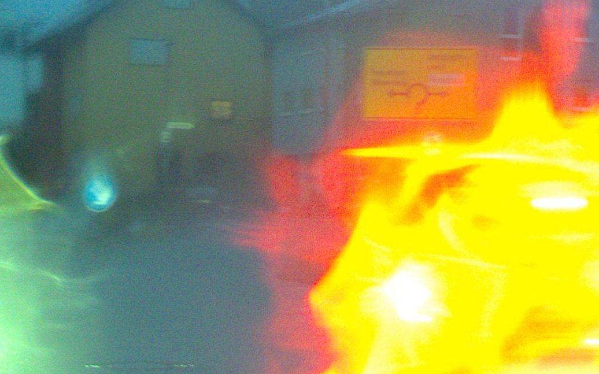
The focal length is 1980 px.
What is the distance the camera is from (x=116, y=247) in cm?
3774

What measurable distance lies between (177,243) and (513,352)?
97.3 ft

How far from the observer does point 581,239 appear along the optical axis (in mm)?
8423

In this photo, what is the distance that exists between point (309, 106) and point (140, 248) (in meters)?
6.81

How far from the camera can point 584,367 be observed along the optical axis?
827 cm

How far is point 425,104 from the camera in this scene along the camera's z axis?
105 ft

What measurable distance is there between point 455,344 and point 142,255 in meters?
29.5

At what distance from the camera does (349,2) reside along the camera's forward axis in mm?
32088

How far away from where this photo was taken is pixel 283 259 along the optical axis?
3217 centimetres

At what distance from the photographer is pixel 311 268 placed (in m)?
32.2

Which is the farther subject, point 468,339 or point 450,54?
point 450,54

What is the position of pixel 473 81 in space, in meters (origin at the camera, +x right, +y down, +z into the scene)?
(2.82, -1.70, 31.96)

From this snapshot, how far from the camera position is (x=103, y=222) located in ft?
124

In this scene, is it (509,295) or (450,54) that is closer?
(509,295)

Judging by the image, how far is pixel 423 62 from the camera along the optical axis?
3208cm

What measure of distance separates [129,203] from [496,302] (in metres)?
29.6

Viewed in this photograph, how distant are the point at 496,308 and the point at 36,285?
1172 inches

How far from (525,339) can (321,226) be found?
2377 centimetres

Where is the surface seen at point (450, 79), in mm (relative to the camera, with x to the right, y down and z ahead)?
(2442, -1732, 32034)

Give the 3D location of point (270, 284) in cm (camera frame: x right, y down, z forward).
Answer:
(-47, 157, 3226)
